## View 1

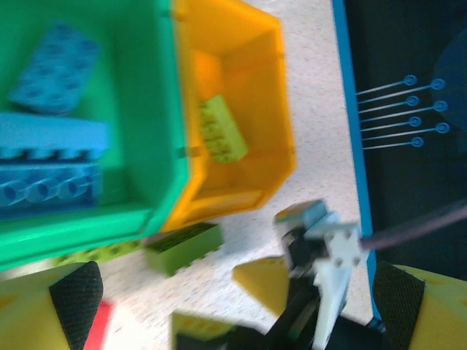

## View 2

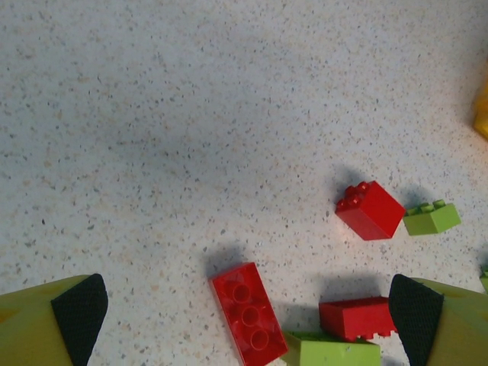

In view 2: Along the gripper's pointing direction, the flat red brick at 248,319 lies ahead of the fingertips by 2.7 inches.
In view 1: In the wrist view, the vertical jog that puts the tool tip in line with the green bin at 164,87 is 1.6 inches up.
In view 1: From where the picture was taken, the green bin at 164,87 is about 7.0 inches away.
